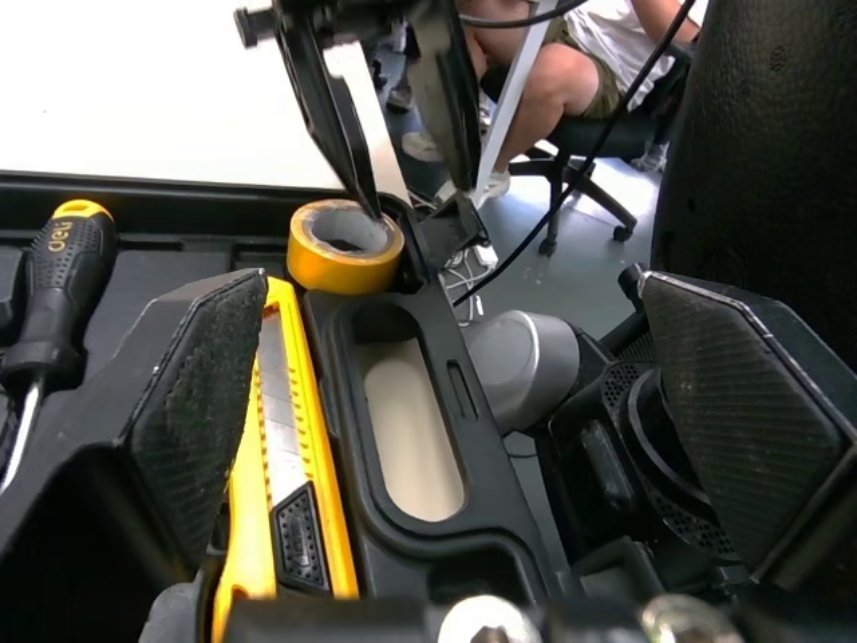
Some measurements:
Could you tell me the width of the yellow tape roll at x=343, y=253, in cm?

4.5 centimetres

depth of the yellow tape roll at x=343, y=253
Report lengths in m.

0.213 metres

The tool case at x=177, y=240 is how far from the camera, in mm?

228 millimetres

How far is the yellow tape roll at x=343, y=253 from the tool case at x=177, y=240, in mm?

76 millimetres

